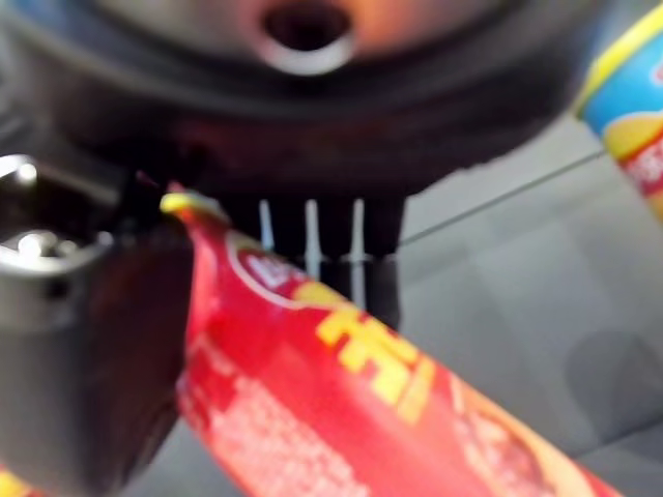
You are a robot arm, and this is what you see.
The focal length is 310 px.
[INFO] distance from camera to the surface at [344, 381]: 3 in
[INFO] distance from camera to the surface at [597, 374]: 9 in
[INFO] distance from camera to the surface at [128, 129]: 2 in
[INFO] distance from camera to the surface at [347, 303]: 3 in
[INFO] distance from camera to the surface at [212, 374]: 3 in
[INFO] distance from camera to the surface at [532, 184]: 11 in
